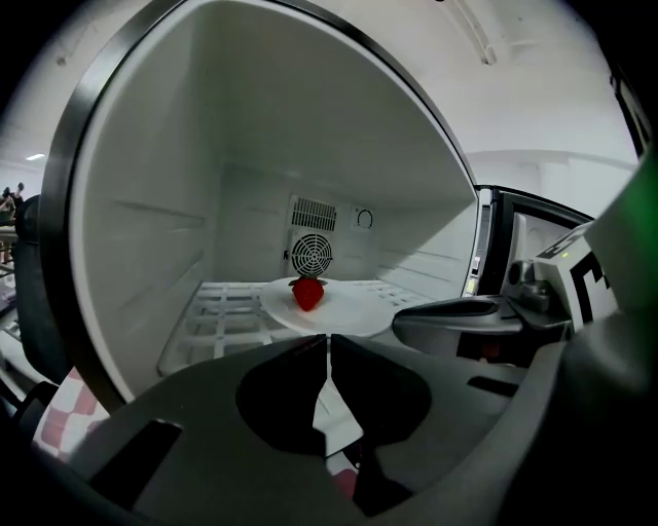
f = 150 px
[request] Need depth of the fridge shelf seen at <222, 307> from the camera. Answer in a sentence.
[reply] I'd say 14 cm.
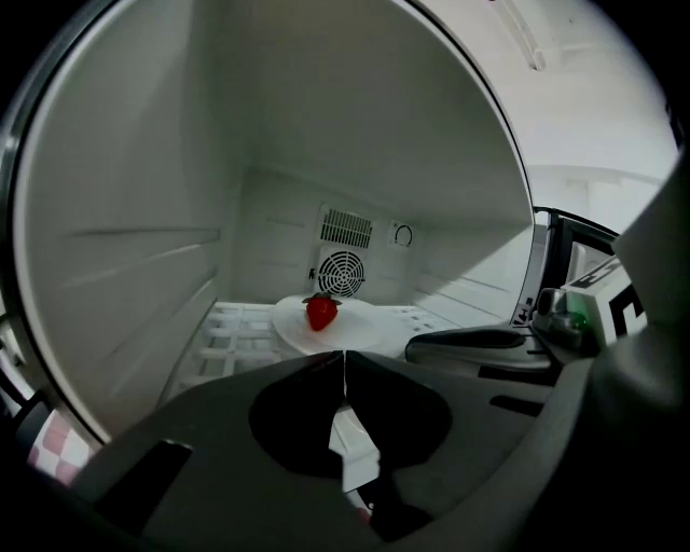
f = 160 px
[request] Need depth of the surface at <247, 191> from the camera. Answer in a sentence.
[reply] I'd say 17 cm.
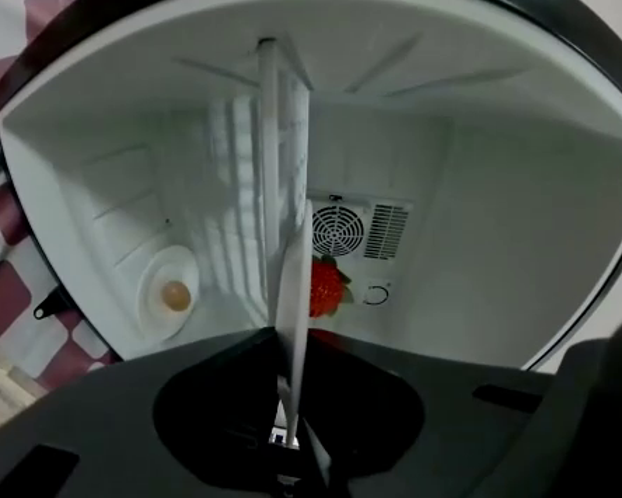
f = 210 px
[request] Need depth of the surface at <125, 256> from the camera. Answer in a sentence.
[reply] I'd say 20 cm.
